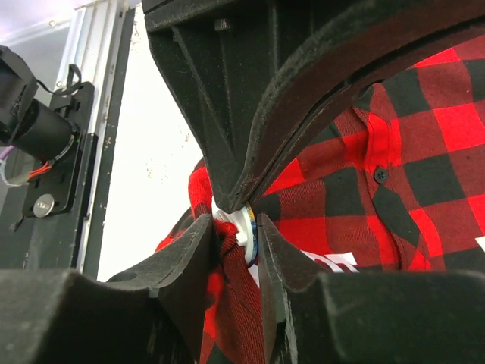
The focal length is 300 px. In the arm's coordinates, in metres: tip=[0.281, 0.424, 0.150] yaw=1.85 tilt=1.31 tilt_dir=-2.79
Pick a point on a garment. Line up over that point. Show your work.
Garment: at (384, 192)
Going straight down, the gripper lands at: (232, 222)
Gap right in the picture ≈ 0.095 m
Gap up in the picture ≈ 0.047 m
Picture right, in the arm's axes = (cos(yaw), sin(yaw)) = (cos(1.85), sin(1.85)) = (-0.276, 0.961)
Picture up, in the arm's axes = (-sin(yaw), cos(yaw)) = (-0.961, -0.276)
Move = gap right × picture right + gap up × picture up = 0.095 × (-0.276, 0.961) + 0.047 × (-0.961, -0.276) = (-0.071, 0.078) m
Target = tip + move = (0.281, 0.424) + (-0.071, 0.078) = (0.210, 0.502) m
Distance to move = √((-0.071)² + 0.078²) = 0.105 m
Lined up before moving (within 0.02 m)? 0.105 ≥ 0.02, so no
